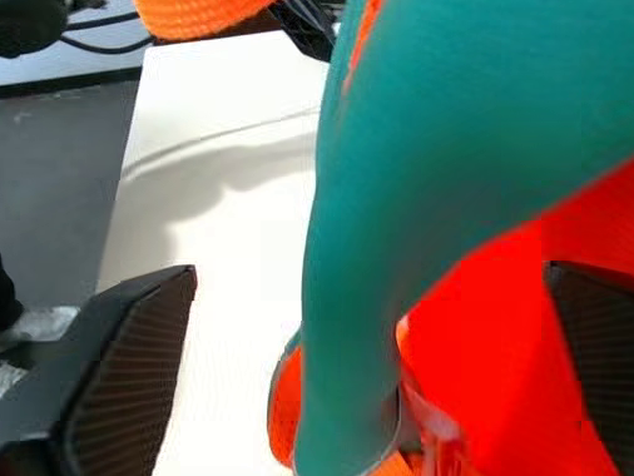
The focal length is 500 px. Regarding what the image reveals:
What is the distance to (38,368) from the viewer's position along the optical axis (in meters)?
0.065

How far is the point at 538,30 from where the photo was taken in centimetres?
5.7

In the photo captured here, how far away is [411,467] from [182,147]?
1.334 feet

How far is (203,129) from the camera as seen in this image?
44.4cm

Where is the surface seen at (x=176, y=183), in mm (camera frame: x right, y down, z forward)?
(-118, -46, 417)

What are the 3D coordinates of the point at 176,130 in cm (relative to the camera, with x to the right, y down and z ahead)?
(-12.6, -9.6, 44.8)

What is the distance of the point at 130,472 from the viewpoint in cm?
7.1

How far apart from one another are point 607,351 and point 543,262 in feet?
0.080

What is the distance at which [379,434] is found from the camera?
0.103m

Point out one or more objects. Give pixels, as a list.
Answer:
- teal strap (366,191)

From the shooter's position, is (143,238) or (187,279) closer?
(187,279)

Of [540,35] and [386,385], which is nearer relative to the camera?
[540,35]

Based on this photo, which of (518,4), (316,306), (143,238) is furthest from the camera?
(143,238)

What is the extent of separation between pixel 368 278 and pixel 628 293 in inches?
1.54

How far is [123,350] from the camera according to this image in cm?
7.0

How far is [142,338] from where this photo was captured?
75mm

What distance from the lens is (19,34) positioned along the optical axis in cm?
29.9

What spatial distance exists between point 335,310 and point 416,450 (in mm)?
53
